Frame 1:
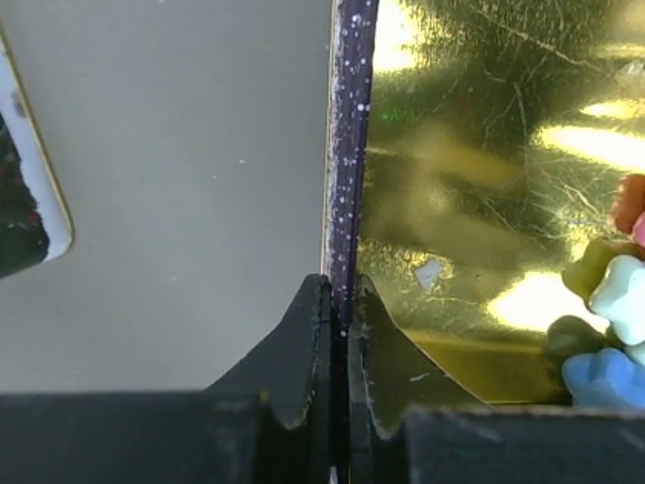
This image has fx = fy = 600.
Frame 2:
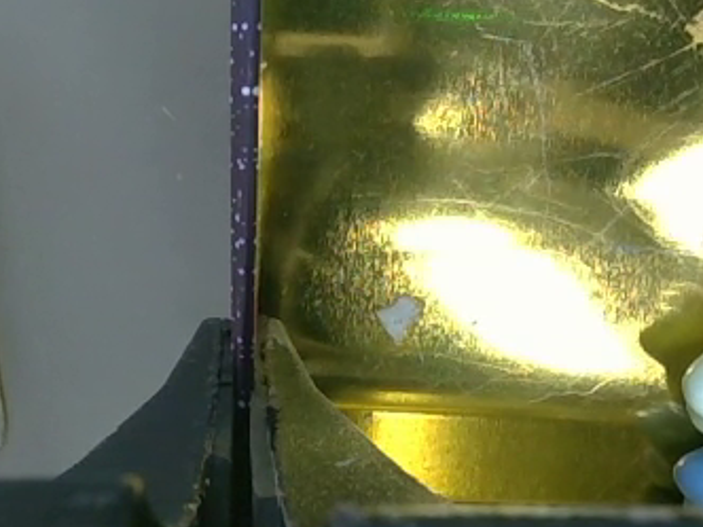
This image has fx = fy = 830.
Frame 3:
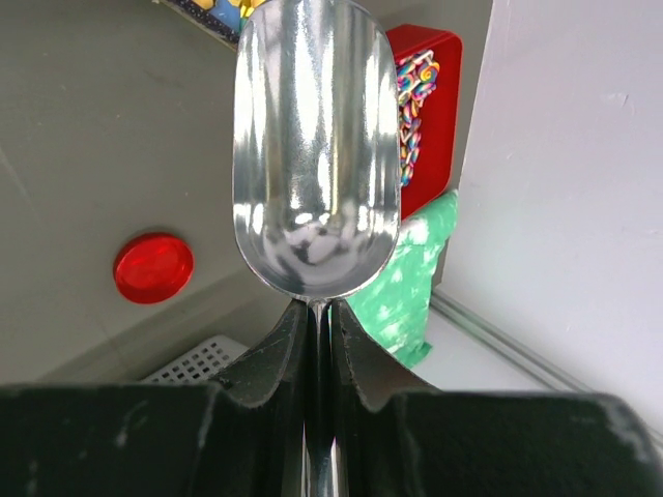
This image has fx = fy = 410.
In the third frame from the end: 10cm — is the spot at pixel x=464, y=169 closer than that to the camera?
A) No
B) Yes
A
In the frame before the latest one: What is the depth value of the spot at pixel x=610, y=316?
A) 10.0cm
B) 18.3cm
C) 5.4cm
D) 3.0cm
B
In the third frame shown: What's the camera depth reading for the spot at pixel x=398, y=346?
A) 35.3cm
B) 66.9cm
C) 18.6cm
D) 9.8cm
B
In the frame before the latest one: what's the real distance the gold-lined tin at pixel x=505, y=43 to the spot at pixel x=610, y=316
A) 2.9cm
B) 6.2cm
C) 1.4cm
B
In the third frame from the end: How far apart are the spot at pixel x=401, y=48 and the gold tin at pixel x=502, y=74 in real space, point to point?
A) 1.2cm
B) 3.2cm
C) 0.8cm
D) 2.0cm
B
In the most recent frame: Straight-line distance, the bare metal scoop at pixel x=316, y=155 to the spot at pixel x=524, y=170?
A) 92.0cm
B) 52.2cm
B
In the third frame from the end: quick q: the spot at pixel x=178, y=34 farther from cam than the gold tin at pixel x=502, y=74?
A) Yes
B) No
A
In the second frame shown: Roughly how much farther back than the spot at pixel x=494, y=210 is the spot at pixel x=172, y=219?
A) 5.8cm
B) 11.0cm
B
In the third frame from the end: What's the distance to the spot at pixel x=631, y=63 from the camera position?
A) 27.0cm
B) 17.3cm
B
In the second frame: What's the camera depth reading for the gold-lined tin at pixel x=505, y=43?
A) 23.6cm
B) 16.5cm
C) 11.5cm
B
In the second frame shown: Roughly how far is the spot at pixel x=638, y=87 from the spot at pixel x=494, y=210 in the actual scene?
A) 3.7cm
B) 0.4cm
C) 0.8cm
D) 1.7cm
A
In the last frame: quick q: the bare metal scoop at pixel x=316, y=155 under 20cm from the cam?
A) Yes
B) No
A
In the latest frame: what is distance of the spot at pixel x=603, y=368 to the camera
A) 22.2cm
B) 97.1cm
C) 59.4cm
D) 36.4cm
C
